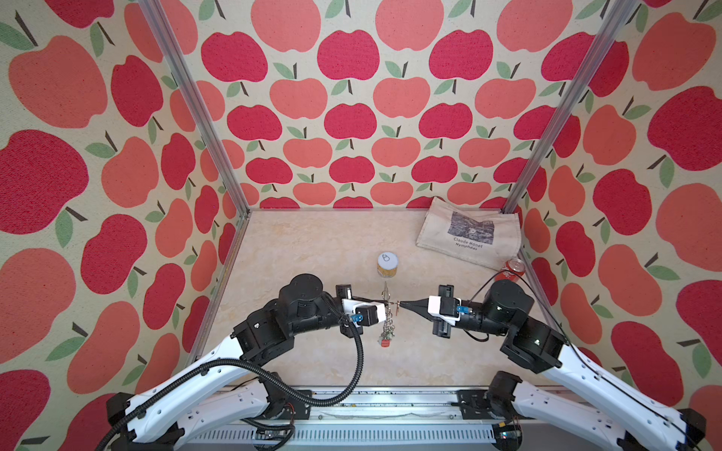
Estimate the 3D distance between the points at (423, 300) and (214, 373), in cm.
38.7
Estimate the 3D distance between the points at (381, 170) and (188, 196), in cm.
69.9
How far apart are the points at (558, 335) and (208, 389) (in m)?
0.599
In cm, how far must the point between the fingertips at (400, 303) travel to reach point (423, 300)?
4.9
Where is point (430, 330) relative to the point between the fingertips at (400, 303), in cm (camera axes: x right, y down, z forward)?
6.1, 5.5, -0.4
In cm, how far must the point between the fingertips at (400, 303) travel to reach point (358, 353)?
17.2
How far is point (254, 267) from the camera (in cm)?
105.4
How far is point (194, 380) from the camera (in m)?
0.427
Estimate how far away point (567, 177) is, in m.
0.896
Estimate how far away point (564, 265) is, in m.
0.916
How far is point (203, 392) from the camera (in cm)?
42.6
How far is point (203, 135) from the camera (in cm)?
97.2
